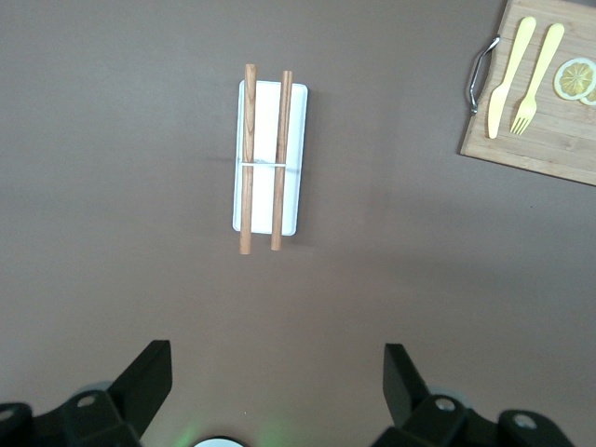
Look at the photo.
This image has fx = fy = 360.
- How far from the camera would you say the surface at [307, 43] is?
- Approx. 550 mm
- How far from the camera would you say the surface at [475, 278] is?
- Approx. 627 mm
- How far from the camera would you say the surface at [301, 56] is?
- Approx. 554 mm
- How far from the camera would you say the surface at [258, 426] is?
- Approx. 696 mm
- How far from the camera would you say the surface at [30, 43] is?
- Approx. 554 mm
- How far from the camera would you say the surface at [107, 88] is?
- Approx. 567 mm
